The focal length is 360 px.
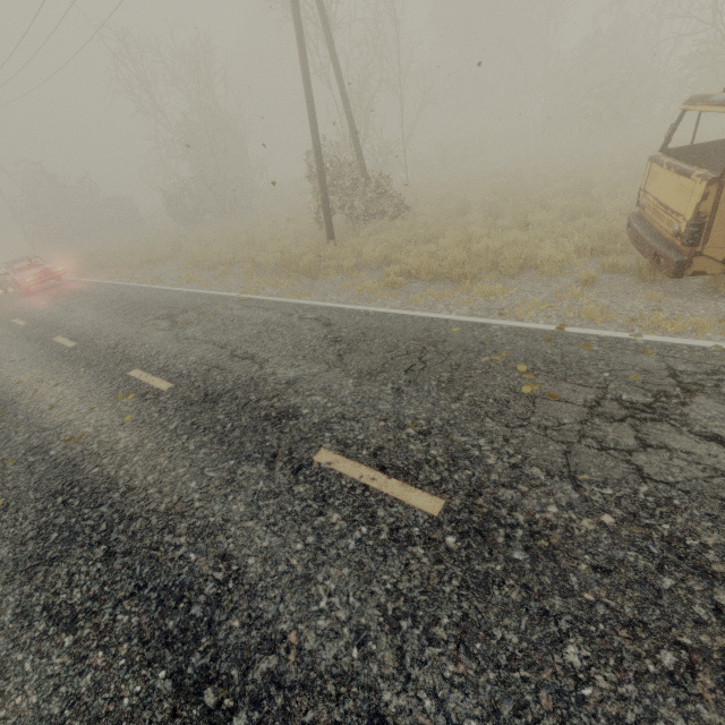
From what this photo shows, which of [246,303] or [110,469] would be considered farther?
[246,303]

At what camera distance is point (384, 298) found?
816cm

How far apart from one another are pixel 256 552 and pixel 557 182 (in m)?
15.1

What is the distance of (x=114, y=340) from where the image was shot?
8.71m

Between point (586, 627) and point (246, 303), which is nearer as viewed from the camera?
point (586, 627)

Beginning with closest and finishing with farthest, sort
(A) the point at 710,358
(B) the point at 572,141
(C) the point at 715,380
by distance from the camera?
(C) the point at 715,380 < (A) the point at 710,358 < (B) the point at 572,141

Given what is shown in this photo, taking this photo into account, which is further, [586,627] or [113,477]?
[113,477]

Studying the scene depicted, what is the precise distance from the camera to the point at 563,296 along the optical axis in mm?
6484

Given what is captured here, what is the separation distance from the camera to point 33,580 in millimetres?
3490

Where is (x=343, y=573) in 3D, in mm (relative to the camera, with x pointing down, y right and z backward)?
(1673, -148, -2871)

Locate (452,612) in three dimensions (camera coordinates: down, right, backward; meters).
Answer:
(1.72, 0.62, -2.49)

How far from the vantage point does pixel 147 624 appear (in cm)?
289

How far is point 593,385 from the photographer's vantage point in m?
4.12

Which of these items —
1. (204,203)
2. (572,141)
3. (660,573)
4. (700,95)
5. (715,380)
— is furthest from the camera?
(204,203)

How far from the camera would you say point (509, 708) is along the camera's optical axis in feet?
6.70

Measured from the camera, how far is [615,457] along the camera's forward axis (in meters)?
3.25

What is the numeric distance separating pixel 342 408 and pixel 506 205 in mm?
10864

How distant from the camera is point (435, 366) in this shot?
16.6 feet

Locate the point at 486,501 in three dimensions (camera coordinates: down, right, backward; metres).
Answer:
(1.20, 1.07, -3.13)

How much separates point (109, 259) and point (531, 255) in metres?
21.0

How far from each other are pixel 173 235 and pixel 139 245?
2397 millimetres
